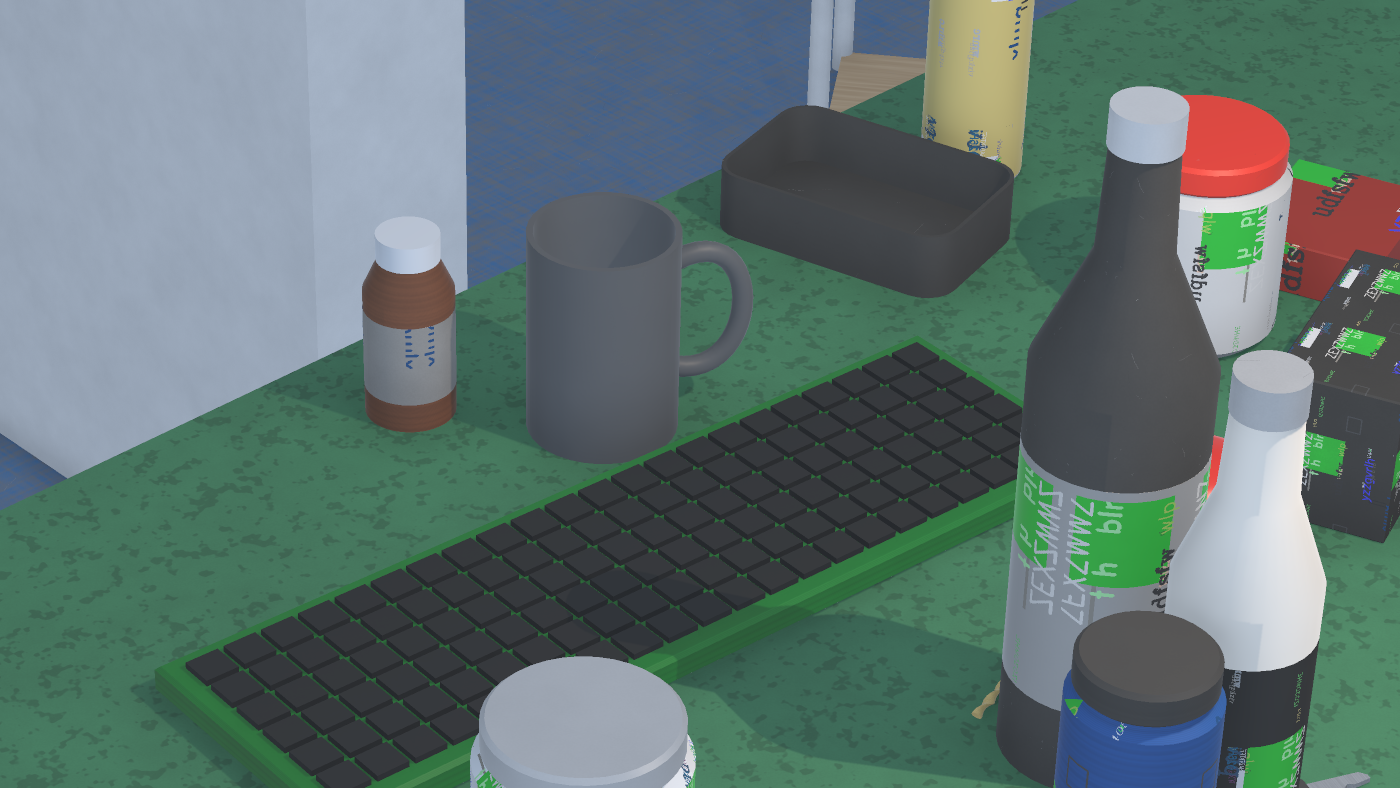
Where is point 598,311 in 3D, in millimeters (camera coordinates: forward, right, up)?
(1728, -46, 37)

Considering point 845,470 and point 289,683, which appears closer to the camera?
point 289,683

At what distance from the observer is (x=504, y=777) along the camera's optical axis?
4.668 ft

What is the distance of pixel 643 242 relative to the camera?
178.1 centimetres

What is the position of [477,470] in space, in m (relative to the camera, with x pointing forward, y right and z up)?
(1.766, -0.102, -0.035)

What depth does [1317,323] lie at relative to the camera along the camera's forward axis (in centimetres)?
174.8

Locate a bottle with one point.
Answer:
(409, 329)

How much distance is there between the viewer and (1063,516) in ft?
4.96

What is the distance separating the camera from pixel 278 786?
5.111ft

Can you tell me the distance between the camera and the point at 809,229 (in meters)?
1.92

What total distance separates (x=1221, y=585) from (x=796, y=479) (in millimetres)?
328

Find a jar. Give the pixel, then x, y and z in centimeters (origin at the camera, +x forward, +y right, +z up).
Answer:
[1142, 705], at (140.7, 16.2, -11.4)

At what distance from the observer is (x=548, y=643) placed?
64.06 inches

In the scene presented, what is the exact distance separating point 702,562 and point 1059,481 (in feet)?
0.75

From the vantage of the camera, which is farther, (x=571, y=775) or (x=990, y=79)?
(x=990, y=79)

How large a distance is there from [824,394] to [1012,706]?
0.26 m

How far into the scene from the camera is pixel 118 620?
5.452ft

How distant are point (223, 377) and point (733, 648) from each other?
1.36m
